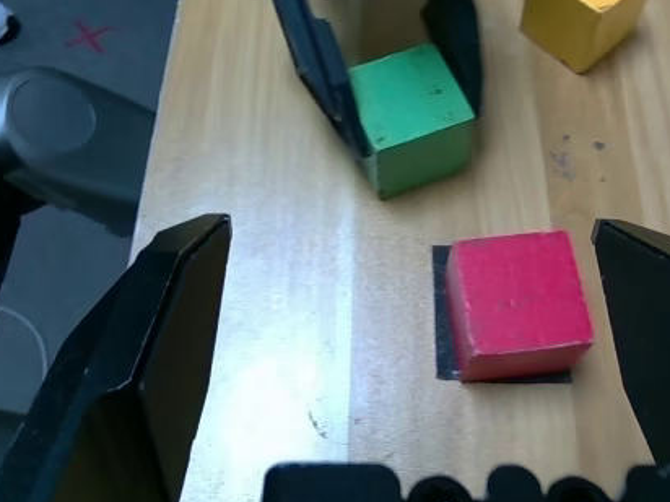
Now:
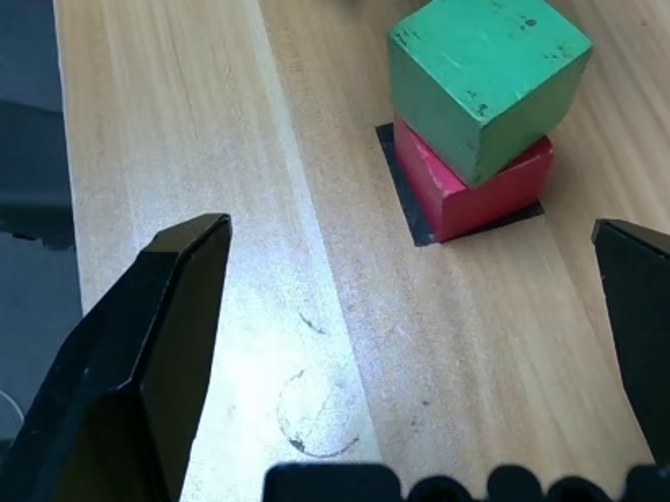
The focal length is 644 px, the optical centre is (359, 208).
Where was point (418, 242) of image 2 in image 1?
[440, 375]
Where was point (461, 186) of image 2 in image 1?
[493, 348]
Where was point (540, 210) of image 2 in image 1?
[568, 379]
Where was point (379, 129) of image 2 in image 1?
[436, 248]
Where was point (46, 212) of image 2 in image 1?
[116, 203]
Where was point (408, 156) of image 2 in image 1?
[454, 295]
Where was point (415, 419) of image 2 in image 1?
out of view
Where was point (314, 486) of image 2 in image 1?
on the gripper
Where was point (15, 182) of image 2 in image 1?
[96, 171]
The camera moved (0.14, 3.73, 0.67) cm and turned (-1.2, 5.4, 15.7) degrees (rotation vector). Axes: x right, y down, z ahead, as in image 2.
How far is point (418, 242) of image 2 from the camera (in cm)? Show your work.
Same point in image 1: (440, 375)
Lens distortion: small
With the camera's turn undone = (440, 375) rotated by (1.2, -5.4, -15.7) degrees = (419, 340)
Disparity in y = 340 − 242 = 98 px
Pixels from centre = 340 − 208 = 132 px
Depth = (focal length × move down − pixels from centre × move ahead) ÷ disparity = (644 × 3.73 − 132 × 0.67) ÷ 98 = (2402.12 − 88.44) ÷ 98 = 2313.68 ÷ 98 = 23.6 cm
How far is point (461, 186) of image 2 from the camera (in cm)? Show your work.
Same point in image 1: (493, 348)
Lens distortion: small
With the camera's turn undone = (493, 348) rotated by (1.2, -5.4, -15.7) degrees = (461, 299)
Disparity in y = 299 − 186 = 113 px
Pixels from centre = 299 − 208 = 91 px
Depth = (focal length × move down − pixels from centre × move ahead) ÷ disparity = (644 × 3.73 − 91 × 0.67) ÷ 113 = (2402.12 − 60.97) ÷ 113 = 2341.15 ÷ 113 = 20.7 cm
